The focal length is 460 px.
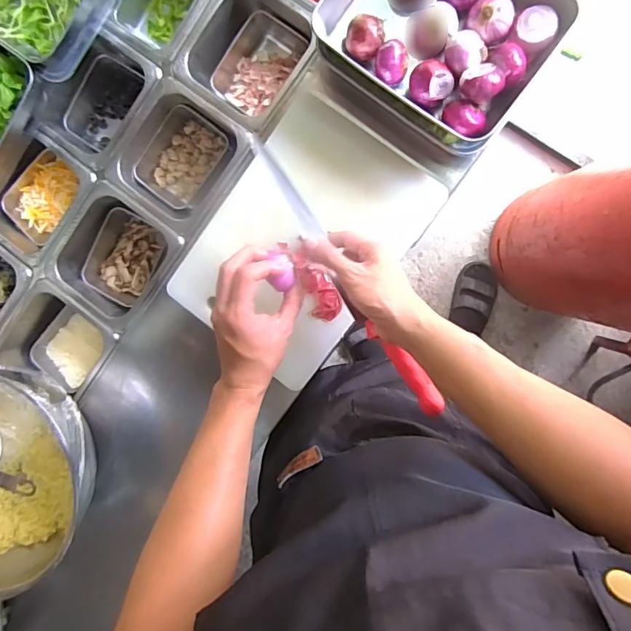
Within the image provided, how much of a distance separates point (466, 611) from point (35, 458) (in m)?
0.663

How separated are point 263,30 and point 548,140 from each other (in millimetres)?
948

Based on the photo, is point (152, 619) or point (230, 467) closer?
point (152, 619)

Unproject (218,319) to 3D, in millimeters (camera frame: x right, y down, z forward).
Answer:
(-100, 3, 467)

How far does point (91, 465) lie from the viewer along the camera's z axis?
0.643 m

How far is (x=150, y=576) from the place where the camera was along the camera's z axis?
0.403 meters

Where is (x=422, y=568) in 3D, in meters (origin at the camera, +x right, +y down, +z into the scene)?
(0.063, 0.149, 0.284)

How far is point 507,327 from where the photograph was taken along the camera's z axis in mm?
1411

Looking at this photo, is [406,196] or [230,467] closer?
[230,467]

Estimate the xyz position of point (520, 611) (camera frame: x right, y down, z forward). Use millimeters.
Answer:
(97, 140, 231)

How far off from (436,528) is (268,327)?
246mm

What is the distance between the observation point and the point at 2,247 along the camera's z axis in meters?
0.676

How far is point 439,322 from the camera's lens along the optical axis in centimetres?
44.2

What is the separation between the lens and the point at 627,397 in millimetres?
1393

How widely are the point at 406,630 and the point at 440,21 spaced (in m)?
0.585

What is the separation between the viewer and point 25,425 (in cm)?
62.8

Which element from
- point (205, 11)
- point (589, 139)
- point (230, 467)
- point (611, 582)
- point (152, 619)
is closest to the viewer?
point (611, 582)

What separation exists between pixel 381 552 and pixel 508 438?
0.591ft

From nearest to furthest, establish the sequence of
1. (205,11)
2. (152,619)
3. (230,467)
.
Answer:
(152,619) < (230,467) < (205,11)

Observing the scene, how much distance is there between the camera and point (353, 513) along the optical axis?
362 mm

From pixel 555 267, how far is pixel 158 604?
90.6 centimetres

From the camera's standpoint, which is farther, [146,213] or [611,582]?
[146,213]

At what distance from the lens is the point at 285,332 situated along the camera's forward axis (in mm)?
496
